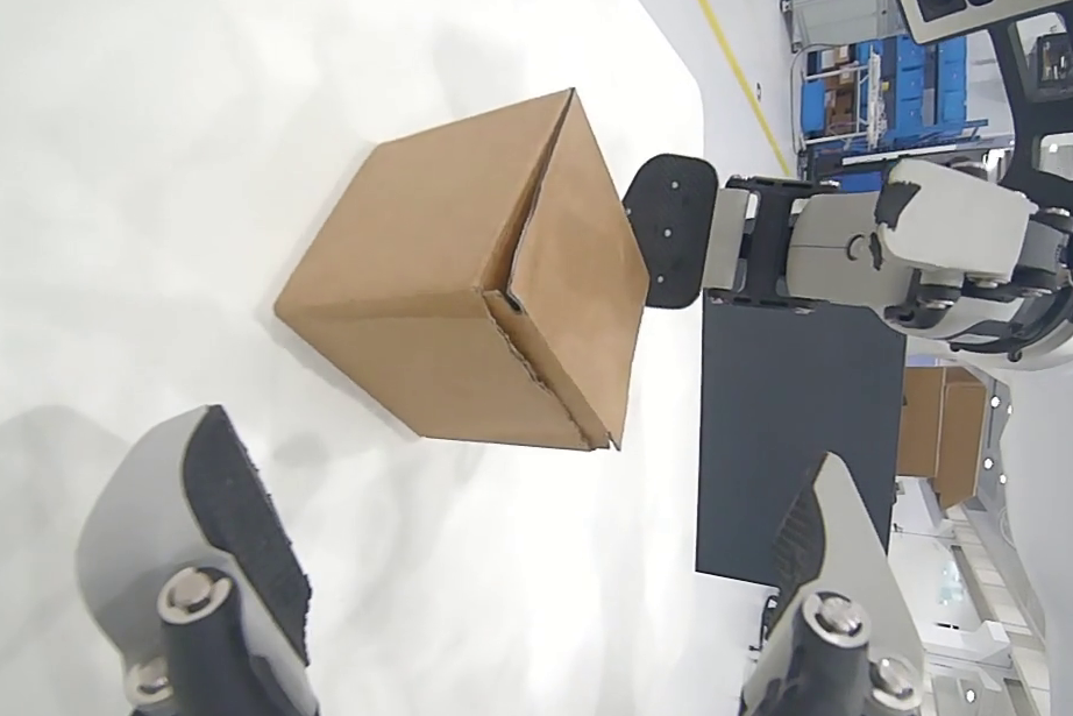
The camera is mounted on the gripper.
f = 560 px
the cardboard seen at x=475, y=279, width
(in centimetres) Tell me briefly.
In reality, the cardboard seen at x=475, y=279 is 11 cm wide.
